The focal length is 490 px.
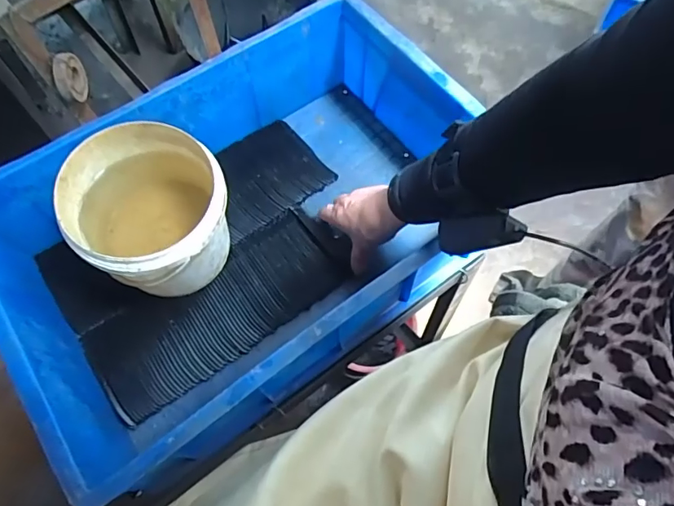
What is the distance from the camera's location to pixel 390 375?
0.416 m

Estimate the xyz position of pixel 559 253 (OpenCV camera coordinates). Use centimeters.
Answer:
(58.1, 0.1, 128.4)

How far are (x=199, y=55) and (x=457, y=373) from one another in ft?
4.285

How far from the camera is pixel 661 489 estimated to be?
134 mm

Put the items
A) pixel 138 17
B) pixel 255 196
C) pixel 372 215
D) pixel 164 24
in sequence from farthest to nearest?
pixel 138 17 > pixel 164 24 > pixel 255 196 > pixel 372 215

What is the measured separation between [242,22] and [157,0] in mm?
252

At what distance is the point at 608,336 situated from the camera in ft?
0.553

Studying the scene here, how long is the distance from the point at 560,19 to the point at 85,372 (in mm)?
1857

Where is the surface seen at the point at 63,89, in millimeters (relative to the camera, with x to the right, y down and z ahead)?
(-515, -307, 926)

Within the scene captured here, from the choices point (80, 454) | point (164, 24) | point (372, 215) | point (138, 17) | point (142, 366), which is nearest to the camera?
point (80, 454)

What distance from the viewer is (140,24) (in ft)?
5.377

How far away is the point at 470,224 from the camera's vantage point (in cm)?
41.2

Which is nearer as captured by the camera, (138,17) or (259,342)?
(259,342)

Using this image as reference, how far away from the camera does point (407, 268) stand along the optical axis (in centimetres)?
45.6

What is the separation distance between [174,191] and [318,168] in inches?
7.57

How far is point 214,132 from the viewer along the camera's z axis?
640mm

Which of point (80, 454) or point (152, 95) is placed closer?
point (80, 454)

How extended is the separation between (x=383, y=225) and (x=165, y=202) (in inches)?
10.67

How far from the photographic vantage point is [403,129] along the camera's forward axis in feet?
2.166

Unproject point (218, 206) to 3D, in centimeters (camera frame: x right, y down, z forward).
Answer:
(-11.9, -4.7, 49.3)

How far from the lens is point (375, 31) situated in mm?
592

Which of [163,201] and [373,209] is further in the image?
[163,201]

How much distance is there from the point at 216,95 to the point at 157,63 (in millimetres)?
1207
